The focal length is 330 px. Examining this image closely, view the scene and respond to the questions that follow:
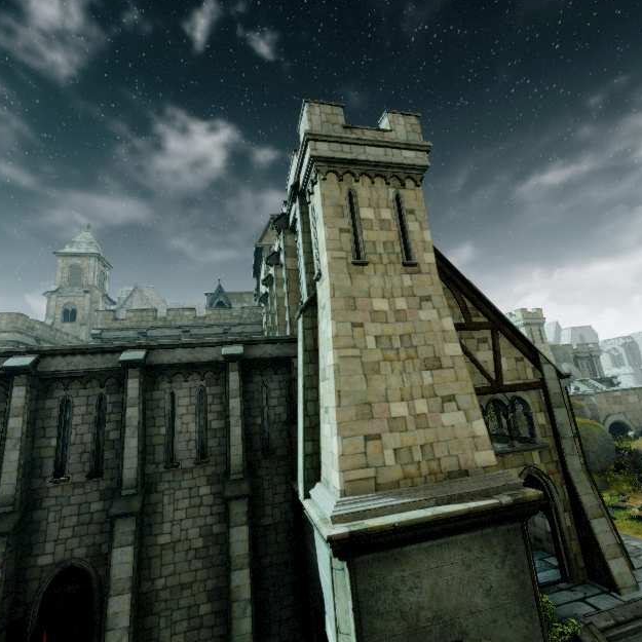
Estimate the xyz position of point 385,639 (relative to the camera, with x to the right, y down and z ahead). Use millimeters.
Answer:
(1307, 6404, 6623)

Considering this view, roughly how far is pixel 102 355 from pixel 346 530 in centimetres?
959

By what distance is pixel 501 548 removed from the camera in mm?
7632

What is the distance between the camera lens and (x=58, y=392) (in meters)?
10.7

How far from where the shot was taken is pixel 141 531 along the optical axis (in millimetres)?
10089

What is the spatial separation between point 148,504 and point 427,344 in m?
10.1

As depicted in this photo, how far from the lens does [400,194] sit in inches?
415

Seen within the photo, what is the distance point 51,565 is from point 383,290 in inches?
494

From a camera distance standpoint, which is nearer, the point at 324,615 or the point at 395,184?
the point at 324,615

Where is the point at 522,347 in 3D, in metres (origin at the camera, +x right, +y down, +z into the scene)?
(7.78, 1.02, 12.75)

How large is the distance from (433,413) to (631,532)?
55.4 feet

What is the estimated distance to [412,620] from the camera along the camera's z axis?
22.4 feet

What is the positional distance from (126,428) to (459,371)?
34.2ft

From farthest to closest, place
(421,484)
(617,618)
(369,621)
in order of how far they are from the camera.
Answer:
(617,618)
(421,484)
(369,621)

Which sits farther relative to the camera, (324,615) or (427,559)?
(324,615)

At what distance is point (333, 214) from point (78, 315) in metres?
48.9

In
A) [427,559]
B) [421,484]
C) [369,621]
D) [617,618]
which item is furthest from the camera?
[617,618]

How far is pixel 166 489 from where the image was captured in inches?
423

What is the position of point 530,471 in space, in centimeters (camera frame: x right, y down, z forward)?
(746, 536, 1174)

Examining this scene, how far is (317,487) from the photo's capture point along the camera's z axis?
8856 mm

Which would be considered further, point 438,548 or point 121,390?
point 121,390

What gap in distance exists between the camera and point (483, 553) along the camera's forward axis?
7.50m

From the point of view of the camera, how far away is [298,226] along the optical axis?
1164 cm
